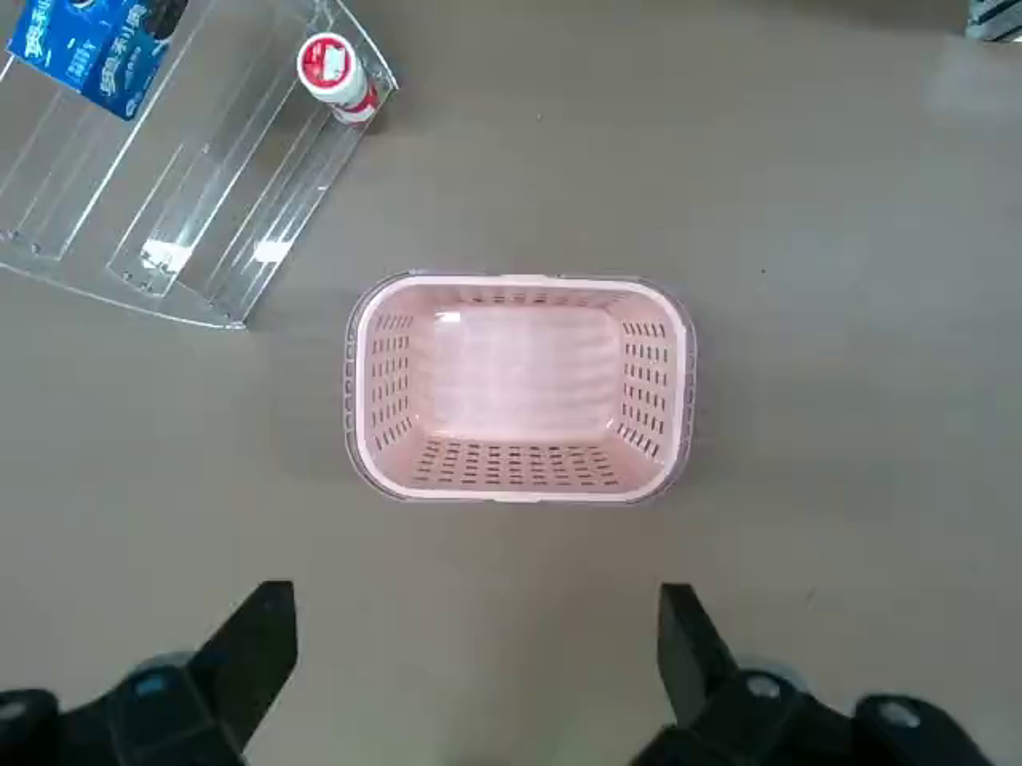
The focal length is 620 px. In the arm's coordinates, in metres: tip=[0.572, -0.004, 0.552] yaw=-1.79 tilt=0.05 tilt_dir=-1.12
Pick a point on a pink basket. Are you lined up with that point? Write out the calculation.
Pink basket: at (521, 481)
Going straight down, the gripper lands at: (494, 390)
Gap right in the image: about 0.025 m
Gap up in the image: about -0.073 m
Image right, in the arm's axes = (cos(yaw), sin(yaw)) = (cos(-1.79), sin(-1.79)) = (-0.217, -0.976)
Image up, in the arm's axes = (-sin(yaw), cos(yaw)) = (0.976, -0.217)
Move = gap right * image right + gap up * image up = 0.025 * (-0.217, -0.976) + (-0.073) * (0.976, -0.217) = (-0.077, -0.009) m
Goal = tip + move = (0.572, -0.004) + (-0.077, -0.009) = (0.495, -0.013) m
Length of the move = sqrt((-0.077)^2 + (-0.009)^2) = 0.078 m
Lined up (within 0.02 m)? 0.078 >= 0.02, so no
